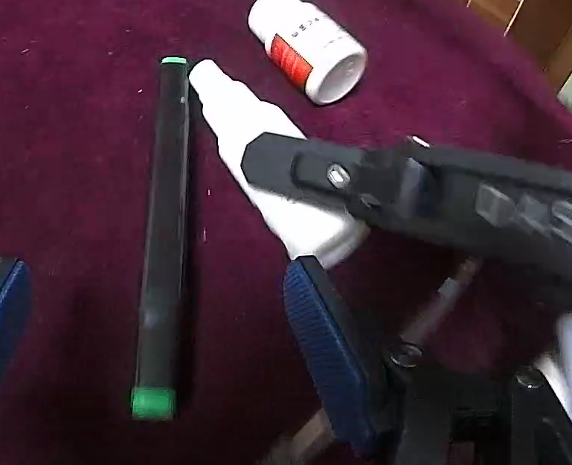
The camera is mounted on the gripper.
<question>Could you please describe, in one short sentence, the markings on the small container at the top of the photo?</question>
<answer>It has a white label with a red-orange section and some small dark print.</answer>
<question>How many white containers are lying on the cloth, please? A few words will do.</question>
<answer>Two white containers</answer>
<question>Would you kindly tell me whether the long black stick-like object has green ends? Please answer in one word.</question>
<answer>Yes</answer>
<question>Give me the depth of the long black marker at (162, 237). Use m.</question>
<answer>Around 0.142 m</answer>
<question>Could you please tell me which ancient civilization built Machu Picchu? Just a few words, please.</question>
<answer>The Inca civilization</answer>
